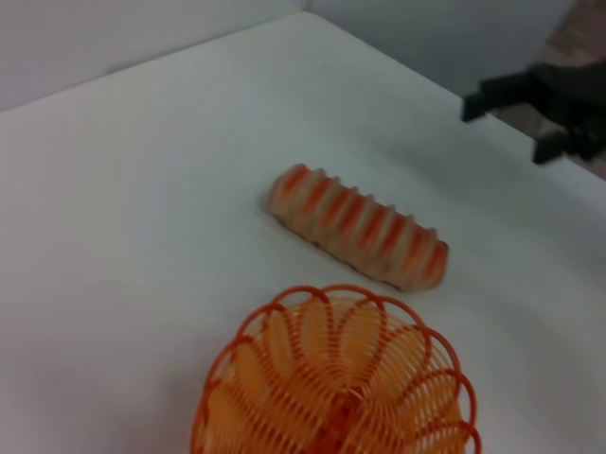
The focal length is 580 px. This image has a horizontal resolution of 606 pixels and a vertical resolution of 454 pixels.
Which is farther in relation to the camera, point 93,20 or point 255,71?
point 255,71

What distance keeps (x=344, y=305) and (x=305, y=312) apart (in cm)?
2.5

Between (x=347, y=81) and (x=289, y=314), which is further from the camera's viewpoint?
(x=347, y=81)

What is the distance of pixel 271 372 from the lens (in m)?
0.289

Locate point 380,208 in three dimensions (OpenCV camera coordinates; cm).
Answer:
(5.9, -1.5, 40.8)

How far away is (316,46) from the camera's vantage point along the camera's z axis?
695 mm

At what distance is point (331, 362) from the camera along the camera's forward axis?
31.7 cm

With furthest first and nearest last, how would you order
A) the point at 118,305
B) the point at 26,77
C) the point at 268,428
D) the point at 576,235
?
the point at 576,235
the point at 26,77
the point at 118,305
the point at 268,428

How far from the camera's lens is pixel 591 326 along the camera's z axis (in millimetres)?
459

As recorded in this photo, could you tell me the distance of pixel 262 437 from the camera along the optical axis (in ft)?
0.887

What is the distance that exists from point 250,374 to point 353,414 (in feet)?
0.204

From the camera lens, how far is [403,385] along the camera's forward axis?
0.316m

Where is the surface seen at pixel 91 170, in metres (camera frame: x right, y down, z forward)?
(-0.140, -0.040, 0.396)

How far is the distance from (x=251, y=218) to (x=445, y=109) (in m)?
0.369

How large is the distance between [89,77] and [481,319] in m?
0.359

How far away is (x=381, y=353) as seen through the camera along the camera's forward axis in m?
0.325

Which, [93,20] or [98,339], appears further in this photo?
[93,20]

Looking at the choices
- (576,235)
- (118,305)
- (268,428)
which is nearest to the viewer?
(268,428)

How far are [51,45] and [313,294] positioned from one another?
0.268 metres

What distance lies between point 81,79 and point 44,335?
24.8 cm

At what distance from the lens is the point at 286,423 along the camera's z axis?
28.1 cm

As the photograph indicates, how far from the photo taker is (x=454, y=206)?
526 millimetres

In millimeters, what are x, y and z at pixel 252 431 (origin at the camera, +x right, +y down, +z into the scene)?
(-20, 94, 270)
